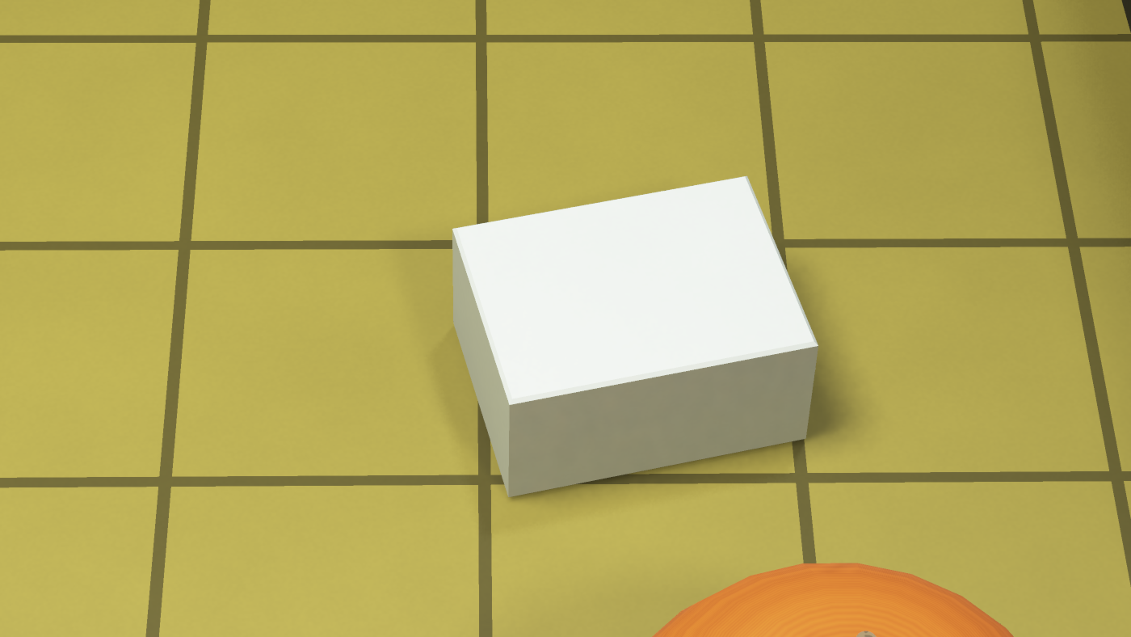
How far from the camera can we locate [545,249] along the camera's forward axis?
444 mm

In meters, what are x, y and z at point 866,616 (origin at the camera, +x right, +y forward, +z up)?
(0.037, 0.357, -0.036)

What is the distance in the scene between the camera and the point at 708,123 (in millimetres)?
495

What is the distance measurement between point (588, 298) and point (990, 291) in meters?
0.074

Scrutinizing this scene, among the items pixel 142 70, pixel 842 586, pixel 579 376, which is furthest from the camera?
pixel 142 70

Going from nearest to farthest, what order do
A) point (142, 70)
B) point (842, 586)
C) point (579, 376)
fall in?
point (842, 586) < point (579, 376) < point (142, 70)

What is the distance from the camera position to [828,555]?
0.436 metres

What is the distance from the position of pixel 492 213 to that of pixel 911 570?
9.6 cm

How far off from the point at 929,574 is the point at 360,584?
3.33 inches

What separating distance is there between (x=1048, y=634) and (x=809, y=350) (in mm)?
54

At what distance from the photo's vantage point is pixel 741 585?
0.370 m

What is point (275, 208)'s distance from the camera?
48.0 cm

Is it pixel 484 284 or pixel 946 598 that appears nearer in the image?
pixel 946 598

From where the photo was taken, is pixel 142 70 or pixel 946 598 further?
pixel 142 70

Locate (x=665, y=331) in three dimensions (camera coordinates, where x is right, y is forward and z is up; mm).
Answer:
(15, 434, -2)

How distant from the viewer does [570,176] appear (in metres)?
0.486

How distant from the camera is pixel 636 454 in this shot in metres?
0.442

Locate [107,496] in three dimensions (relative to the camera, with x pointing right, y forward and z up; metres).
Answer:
(-0.069, 0.440, -0.027)

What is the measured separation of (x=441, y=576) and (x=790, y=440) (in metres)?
0.059

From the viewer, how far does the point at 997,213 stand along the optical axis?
48.3cm

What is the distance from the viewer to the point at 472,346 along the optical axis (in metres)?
0.449

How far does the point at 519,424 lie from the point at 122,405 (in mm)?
66

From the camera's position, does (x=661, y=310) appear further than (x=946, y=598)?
Yes
